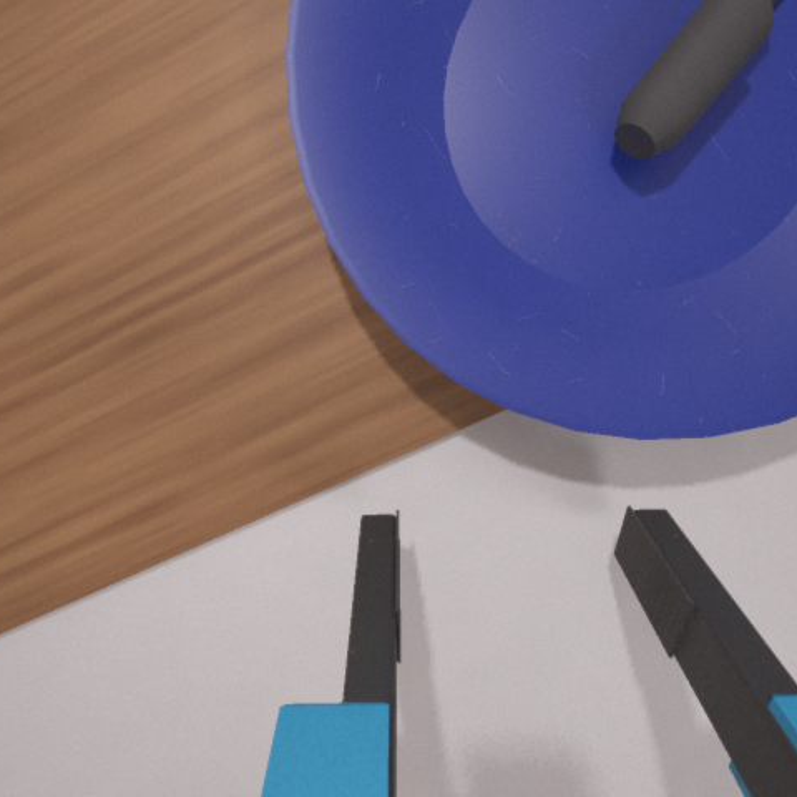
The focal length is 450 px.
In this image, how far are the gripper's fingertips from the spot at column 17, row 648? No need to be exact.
193 millimeters
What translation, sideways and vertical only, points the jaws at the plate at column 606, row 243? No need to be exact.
right 32 millimeters / up 78 millimeters
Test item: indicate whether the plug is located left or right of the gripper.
right
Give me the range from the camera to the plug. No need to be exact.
120 millimeters
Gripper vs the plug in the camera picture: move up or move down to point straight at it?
up
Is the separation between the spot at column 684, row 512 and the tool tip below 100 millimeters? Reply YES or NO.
YES
